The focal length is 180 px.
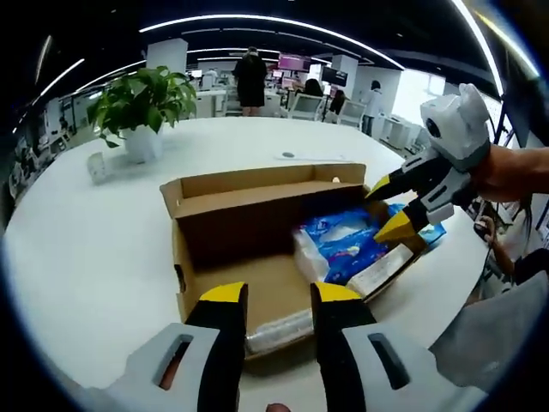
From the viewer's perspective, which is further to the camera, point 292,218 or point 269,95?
point 269,95

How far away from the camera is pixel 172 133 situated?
0.678m

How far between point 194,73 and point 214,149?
5919mm

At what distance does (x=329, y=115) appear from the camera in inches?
126.71

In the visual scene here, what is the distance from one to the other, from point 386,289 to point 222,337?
10.53 inches

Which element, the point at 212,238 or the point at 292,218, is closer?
the point at 212,238

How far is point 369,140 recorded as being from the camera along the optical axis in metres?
0.942

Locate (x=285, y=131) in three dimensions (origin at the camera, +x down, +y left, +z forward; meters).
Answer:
(-0.333, -0.019, 0.789)

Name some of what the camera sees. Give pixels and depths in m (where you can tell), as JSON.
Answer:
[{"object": "soft blue-and-white pack", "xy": [343, 245], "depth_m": 0.224}, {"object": "flat white carton", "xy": [377, 270], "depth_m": 0.181}, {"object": "potted plant", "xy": [141, 99]}, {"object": "brown cardboard shoe box", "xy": [232, 215], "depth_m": 0.210}]

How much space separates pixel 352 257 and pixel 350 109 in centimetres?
330.6

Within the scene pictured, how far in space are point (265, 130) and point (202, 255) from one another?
690 mm

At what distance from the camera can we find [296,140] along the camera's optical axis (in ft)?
2.299

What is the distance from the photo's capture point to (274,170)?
0.379 meters

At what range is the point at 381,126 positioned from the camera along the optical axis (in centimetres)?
366.0

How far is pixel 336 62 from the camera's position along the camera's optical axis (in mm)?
4808

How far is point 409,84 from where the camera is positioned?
348.1 cm

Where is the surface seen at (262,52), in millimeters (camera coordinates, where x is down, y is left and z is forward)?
(-5249, 657, 4640)

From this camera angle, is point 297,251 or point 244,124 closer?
point 297,251
